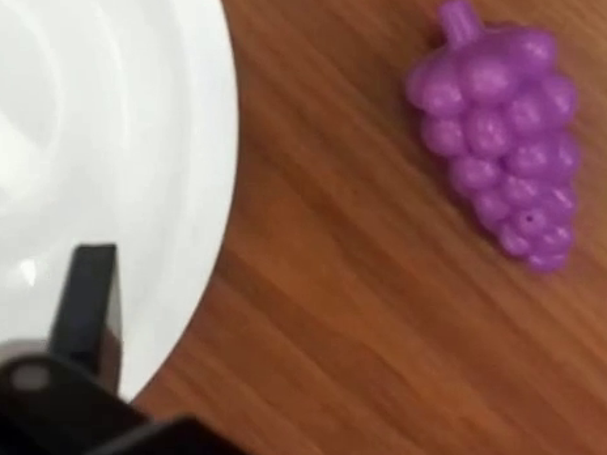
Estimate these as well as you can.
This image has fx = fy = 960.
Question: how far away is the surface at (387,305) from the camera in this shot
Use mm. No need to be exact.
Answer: 313 mm

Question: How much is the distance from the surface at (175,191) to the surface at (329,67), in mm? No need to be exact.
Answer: 83 mm

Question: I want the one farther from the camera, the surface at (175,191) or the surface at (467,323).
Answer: the surface at (467,323)

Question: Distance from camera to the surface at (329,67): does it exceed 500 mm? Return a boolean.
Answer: false

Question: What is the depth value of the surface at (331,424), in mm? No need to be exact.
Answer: 322 mm

